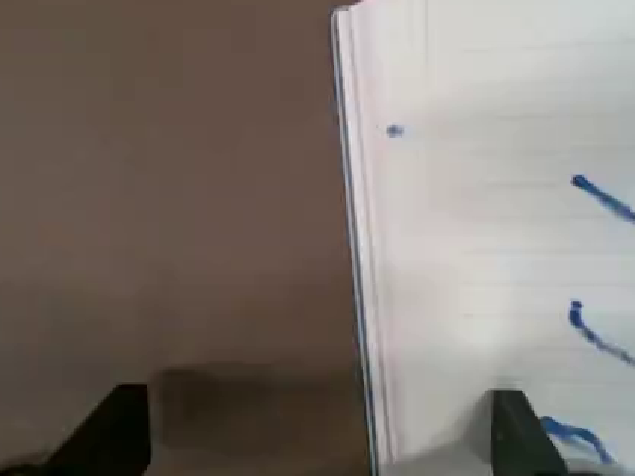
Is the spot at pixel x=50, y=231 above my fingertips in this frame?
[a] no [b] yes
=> [b] yes
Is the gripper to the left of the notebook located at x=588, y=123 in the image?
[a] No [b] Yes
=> [b] Yes
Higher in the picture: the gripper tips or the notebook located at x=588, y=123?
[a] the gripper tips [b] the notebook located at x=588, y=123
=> [b] the notebook located at x=588, y=123
